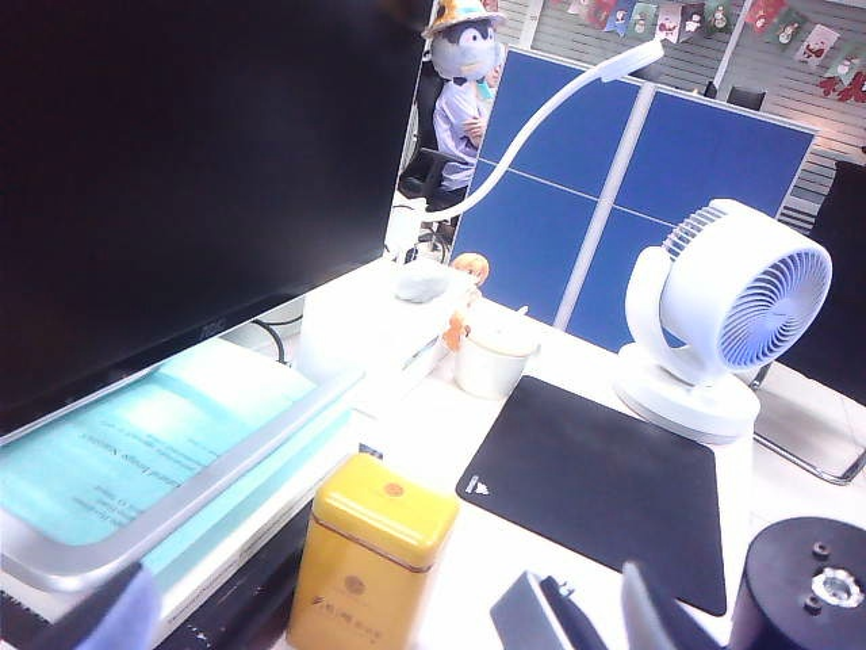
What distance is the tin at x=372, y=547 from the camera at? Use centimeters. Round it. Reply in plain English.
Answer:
The tin at x=372, y=547 has a depth from the camera of 37 cm.
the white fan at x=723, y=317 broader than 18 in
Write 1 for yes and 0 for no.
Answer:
0
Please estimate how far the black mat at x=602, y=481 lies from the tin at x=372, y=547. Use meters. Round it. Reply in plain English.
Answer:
The black mat at x=602, y=481 and the tin at x=372, y=547 are 0.39 m apart.
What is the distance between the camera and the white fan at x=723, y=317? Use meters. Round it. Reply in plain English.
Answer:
The camera sees the white fan at x=723, y=317 at a depth of 0.76 m.
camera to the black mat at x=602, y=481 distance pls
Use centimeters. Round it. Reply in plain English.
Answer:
The depth of the black mat at x=602, y=481 is 70 cm.
